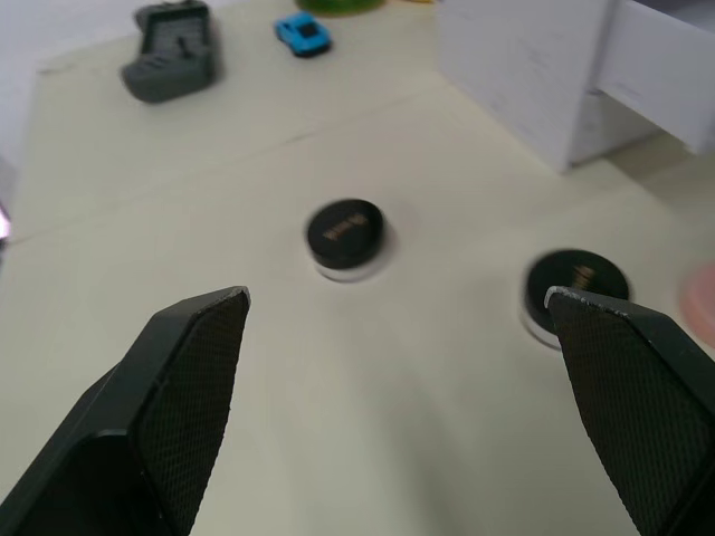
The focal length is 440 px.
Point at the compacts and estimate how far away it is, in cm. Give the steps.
Position in the image: (345, 236)
Endpoints: (346, 199), (346, 281)
Apparent size = 281 - 199 = 82 px
Physical size ~ 5.7 cm
Distance = focal length * physical size / apparent size = 440 * 5.7 / 82 = 30.6 cm
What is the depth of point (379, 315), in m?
0.268
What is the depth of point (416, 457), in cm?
20.7
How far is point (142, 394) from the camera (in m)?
0.058
